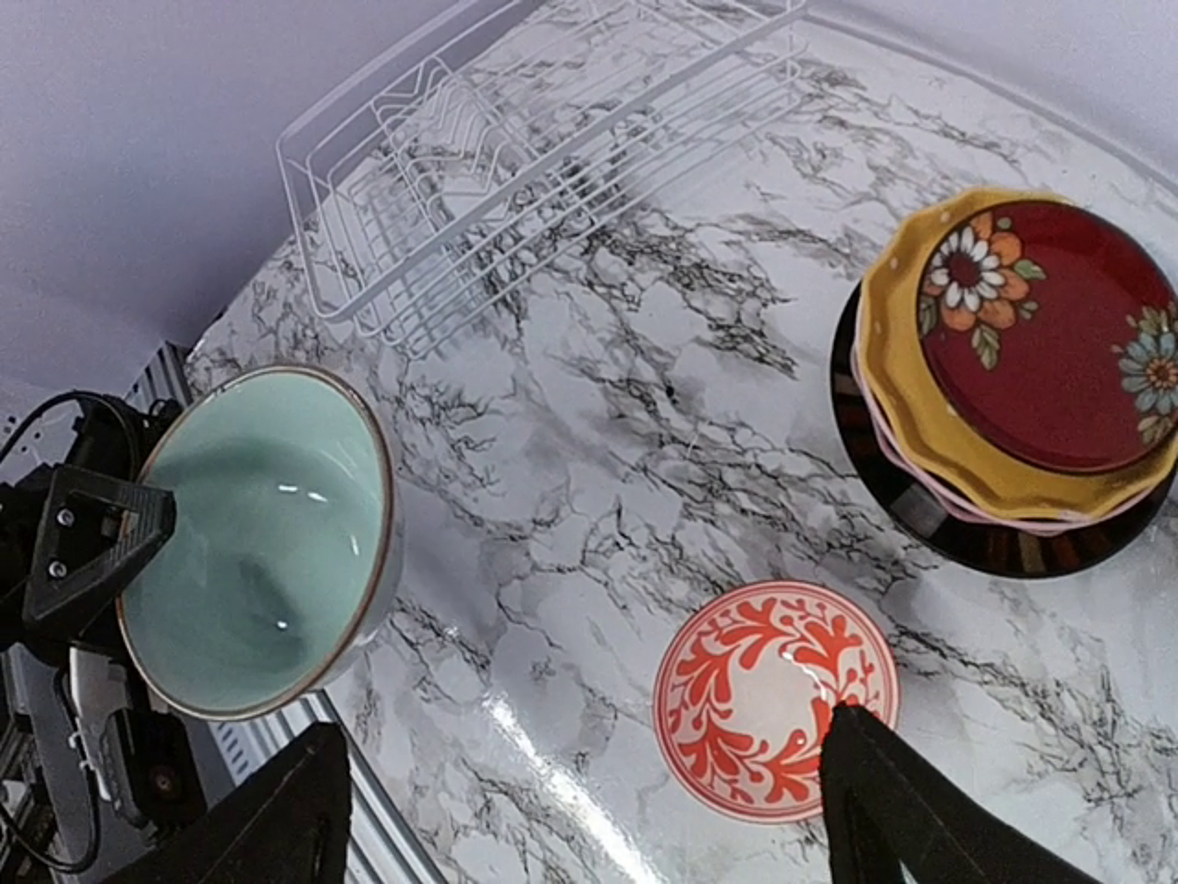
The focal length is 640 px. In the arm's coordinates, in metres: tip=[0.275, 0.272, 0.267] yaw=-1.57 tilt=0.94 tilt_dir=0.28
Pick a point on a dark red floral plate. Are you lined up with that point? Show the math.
Dark red floral plate: at (1048, 330)
Going straight down, the gripper lands at: (746, 717)
Gap right in the image ~ 0.188 m
Gap up in the image ~ 0.167 m
Image right, in the arm's axes = (cos(yaw), sin(yaw)) = (cos(-1.57), sin(-1.57)) = (0.001, -1.000)
Image up, in the arm's axes = (-sin(yaw), cos(yaw)) = (1.000, 0.001)
Move = gap right * image right + gap up * image up = 0.188 * (0.001, -1.000) + 0.167 * (1.000, 0.001) = (0.167, -0.188) m
New position = tip + move = (0.275, 0.272) + (0.167, -0.188) = (0.442, 0.084) m
Length of the move = sqrt(0.167**2 + (-0.188)**2) = 0.251 m
Lined up (within 0.02 m)? 0.251 >= 0.02, so no
